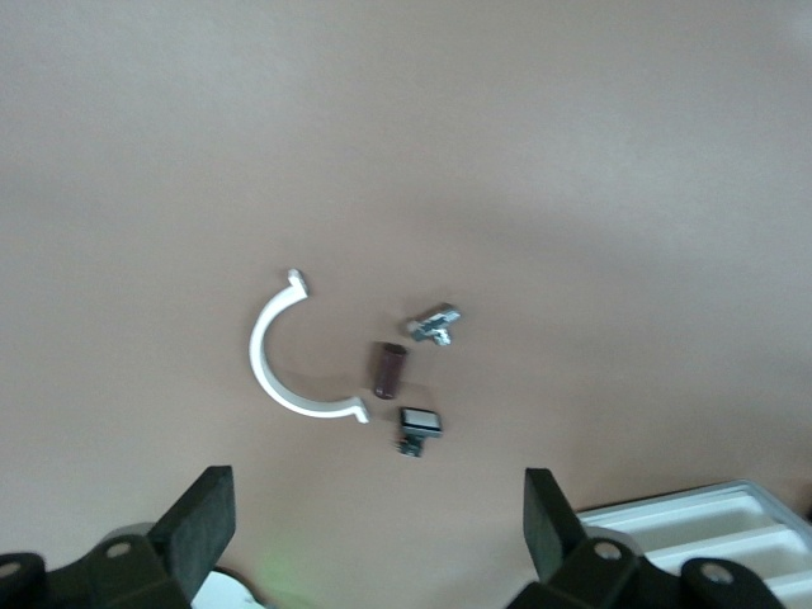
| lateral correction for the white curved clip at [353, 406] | left |
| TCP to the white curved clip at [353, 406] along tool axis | 41.8 cm |
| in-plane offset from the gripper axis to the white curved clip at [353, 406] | 5.8 cm to the left; 9.0 cm down |
